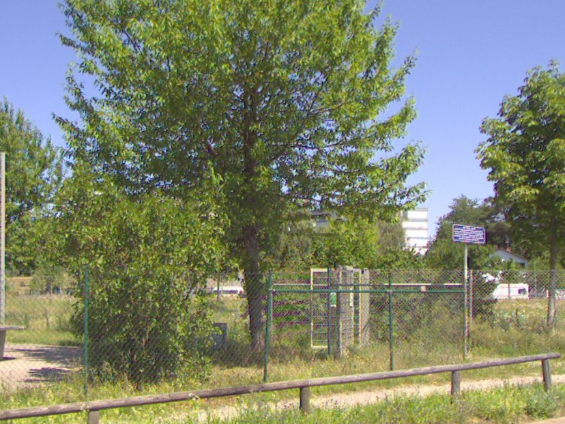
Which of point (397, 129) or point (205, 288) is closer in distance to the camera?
point (205, 288)

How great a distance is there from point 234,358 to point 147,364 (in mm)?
3504

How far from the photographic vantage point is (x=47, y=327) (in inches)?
776

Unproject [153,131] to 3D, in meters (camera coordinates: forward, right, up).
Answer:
(12.77, -2.46, 1.49)

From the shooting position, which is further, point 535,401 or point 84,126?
point 84,126

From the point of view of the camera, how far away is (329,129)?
12.8 m

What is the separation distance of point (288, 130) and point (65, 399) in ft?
24.2

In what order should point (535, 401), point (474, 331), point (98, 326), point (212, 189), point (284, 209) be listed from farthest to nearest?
point (474, 331) → point (284, 209) → point (212, 189) → point (98, 326) → point (535, 401)

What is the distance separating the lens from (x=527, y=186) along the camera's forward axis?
58.5 feet

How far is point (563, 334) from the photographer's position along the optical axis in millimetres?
17605

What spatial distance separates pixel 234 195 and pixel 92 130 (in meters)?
3.08

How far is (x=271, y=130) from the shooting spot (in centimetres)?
1343

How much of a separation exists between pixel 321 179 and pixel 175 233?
5537 millimetres

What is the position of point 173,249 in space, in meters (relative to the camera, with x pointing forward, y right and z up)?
(9.15, -1.49, -0.49)

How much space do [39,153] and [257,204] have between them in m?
15.6

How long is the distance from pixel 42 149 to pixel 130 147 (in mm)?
16128

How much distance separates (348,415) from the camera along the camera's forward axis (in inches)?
283

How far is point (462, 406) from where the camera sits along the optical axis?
7.91m

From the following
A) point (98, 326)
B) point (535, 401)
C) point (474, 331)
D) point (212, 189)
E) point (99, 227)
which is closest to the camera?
point (535, 401)

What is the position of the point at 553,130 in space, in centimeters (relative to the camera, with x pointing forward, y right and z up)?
(1887, 654, 187)

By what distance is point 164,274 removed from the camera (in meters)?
9.32

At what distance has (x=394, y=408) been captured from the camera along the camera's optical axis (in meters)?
7.61

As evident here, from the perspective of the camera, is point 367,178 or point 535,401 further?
point 367,178
